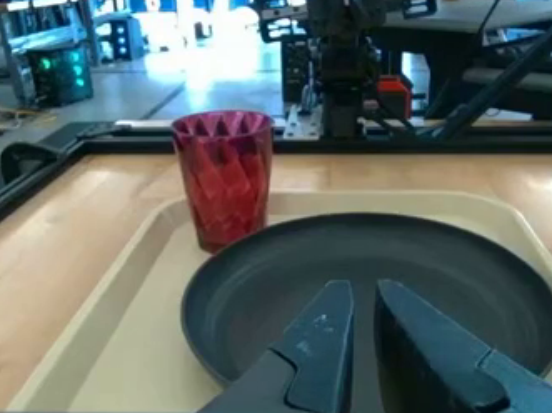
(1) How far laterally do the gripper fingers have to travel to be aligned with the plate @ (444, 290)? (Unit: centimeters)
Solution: 8.6 cm to the right
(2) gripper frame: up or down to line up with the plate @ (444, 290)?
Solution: down
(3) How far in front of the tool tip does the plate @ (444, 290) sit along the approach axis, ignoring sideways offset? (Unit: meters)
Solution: 0.267 m
